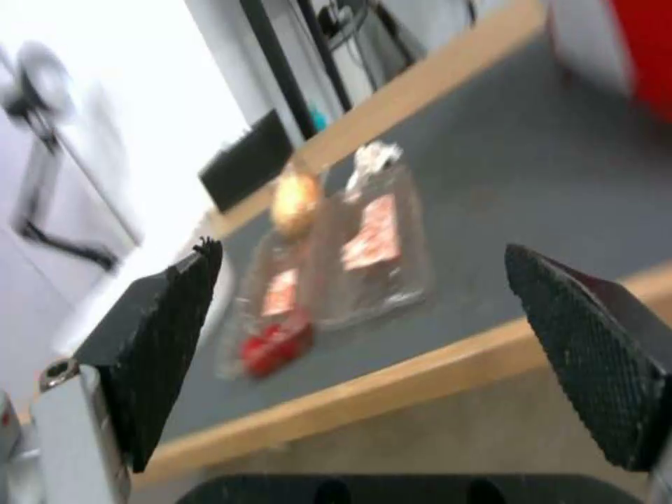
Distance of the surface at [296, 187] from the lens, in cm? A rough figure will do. 50 centimetres.
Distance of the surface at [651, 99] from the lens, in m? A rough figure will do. 0.23 metres.
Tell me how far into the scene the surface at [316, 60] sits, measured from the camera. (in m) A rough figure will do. 1.50 metres.
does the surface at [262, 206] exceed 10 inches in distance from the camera Yes.
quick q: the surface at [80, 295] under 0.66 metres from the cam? No.
